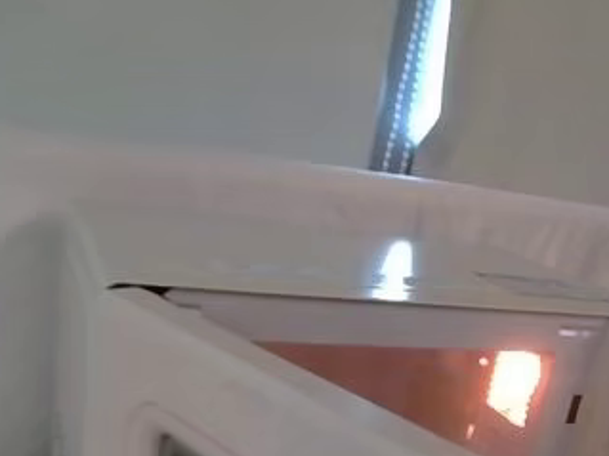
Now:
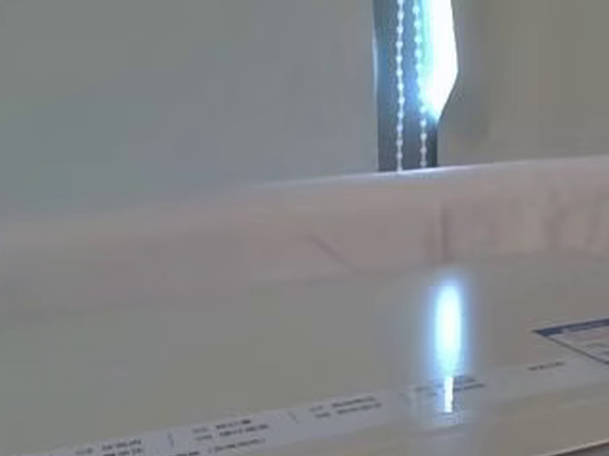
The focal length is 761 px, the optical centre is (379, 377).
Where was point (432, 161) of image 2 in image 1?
[407, 171]
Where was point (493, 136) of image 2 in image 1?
[452, 164]
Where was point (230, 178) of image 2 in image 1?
[265, 153]
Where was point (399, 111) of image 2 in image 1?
[392, 133]
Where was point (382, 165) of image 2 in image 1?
[372, 166]
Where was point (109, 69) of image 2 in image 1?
[201, 59]
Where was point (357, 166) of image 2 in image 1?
[356, 164]
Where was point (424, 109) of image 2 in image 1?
[409, 135]
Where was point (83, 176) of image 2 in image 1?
[165, 129]
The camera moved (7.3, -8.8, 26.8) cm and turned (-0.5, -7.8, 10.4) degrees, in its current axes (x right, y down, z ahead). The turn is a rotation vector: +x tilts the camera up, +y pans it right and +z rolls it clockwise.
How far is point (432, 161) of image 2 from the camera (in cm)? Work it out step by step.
Match in image 1: (407, 171)
Lens distortion: small
Corrected for the turn = (407, 171) rotated by (0.5, 7.8, -10.4) degrees = (472, 150)
Parallax in x = 472 - 432 = 40 px
Pixels from centre = 472 - 379 = 93 px
Depth = (focal length * move right - pixels from centre * move ahead) / parallax = (761 * 7.3 - 93 * 26.8) / 40 = (5555.3 - 2492.4) / 40 = 3062.9 / 40 = 76.6 cm
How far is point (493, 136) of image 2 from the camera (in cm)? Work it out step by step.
Match in image 1: (452, 164)
Lens distortion: small
Corrected for the turn = (452, 164) rotated by (0.5, 7.8, -10.4) degrees = (517, 133)
Parallax in x = 517 - 493 = 24 px
Pixels from centre = 517 - 379 = 138 px
Depth = (focal length * move right - pixels from centre * move ahead) / parallax = (761 * 7.3 - 138 * 26.8) / 24 = (5555.3 - 3698.4) / 24 = 1856.9 / 24 = 77.4 cm
